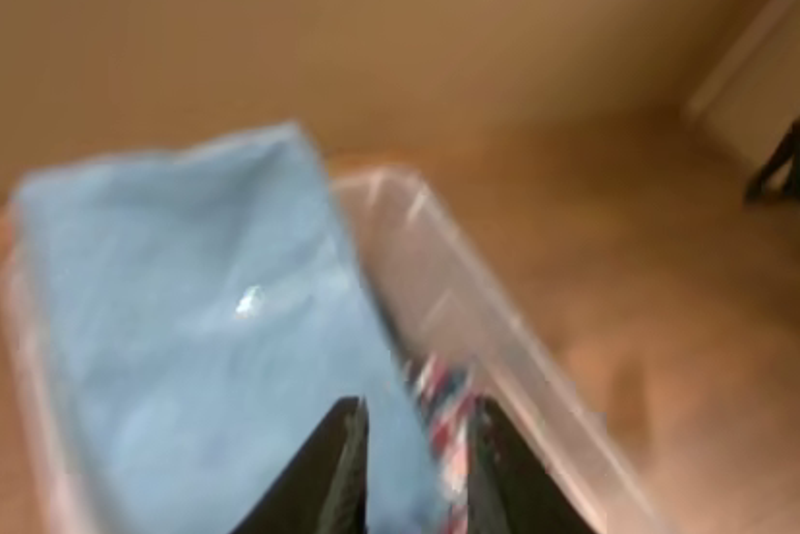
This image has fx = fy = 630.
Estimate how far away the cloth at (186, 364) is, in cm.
32.3
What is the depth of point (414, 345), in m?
0.498
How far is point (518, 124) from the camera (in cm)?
79.8
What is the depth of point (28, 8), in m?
0.411
